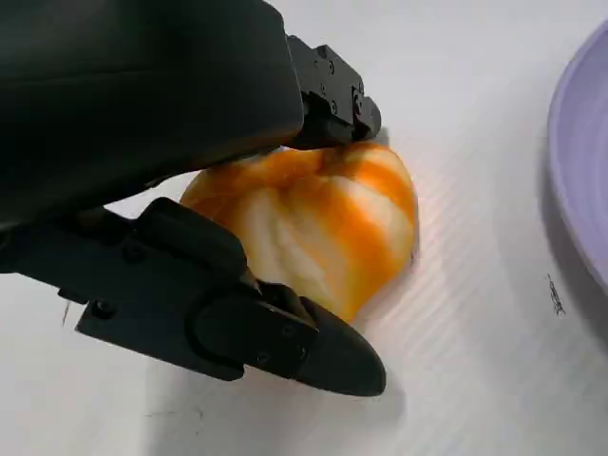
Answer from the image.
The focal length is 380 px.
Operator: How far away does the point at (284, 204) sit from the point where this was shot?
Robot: The camera is 135 mm from the point at (284, 204).
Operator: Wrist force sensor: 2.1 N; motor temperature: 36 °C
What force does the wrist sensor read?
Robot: 2.1 N
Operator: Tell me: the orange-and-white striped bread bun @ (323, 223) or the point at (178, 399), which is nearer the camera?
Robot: The nearer one is the orange-and-white striped bread bun @ (323, 223).
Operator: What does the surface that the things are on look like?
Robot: It is a plain white surface with a few dark marks.
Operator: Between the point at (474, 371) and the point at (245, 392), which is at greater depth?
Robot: The point at (245, 392).
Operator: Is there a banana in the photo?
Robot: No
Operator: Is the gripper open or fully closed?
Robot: Open, with its fingers apart
